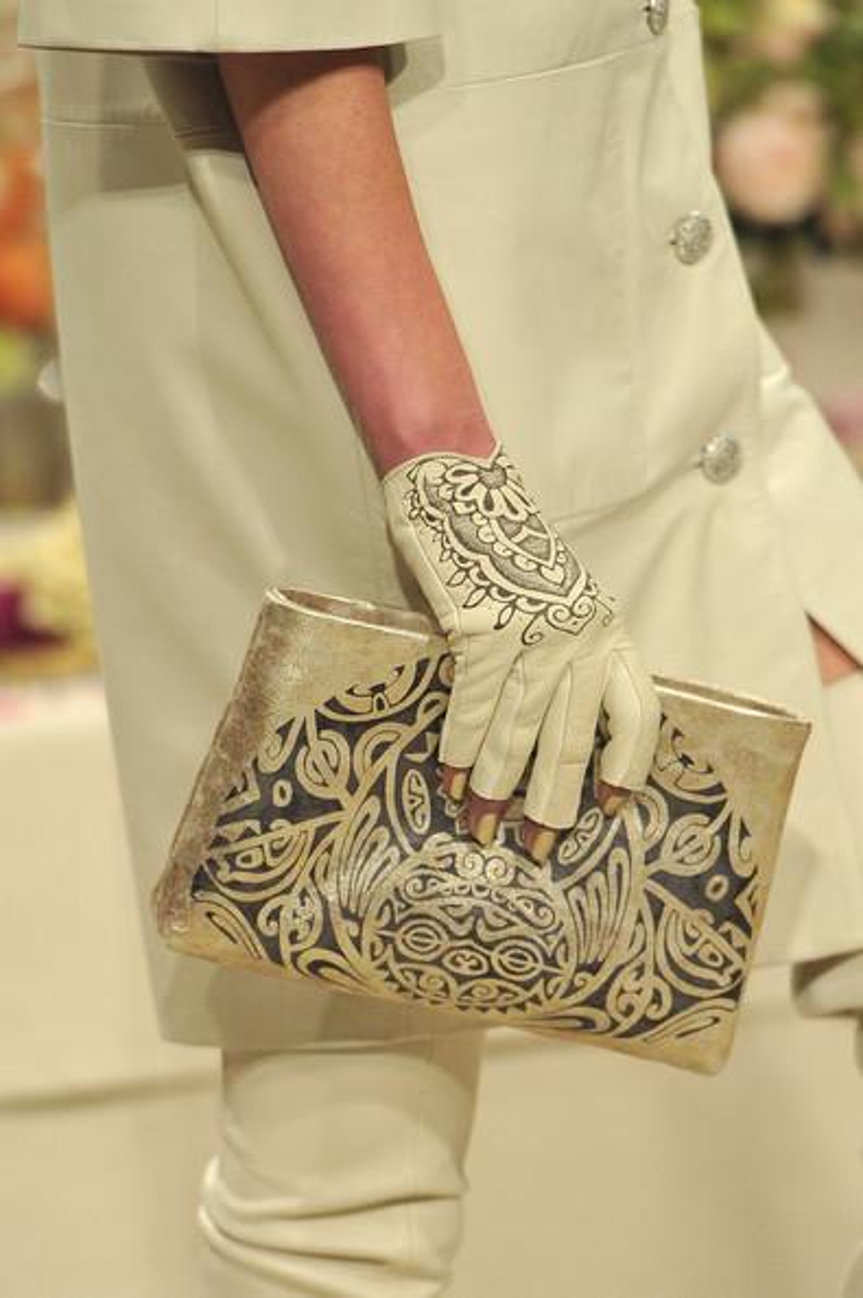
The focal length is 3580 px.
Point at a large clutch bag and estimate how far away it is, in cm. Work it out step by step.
Location: (462, 910)
Endpoints: (199, 785), (763, 910)
Size in pixels = √((763 − 199)² + (910 − 785)²) = 578 px
Physical size ≈ 25.6 cm
Depth = focal length × physical size / size in pixels = 3580 × 25.6 / 578 = 158.6 cm
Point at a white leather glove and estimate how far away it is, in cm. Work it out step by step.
Location: (518, 634)
Endpoints: (435, 451), (575, 818)
Size in pixels = √((575 − 435)² + (818 − 451)²) = 393 px
Physical size ≈ 17.0 cm
Depth = focal length × physical size / size in pixels = 3580 × 17.0 / 393 = 154.9 cm
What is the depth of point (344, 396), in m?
1.614
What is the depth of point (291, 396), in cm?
163.1
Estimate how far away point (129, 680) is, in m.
1.729
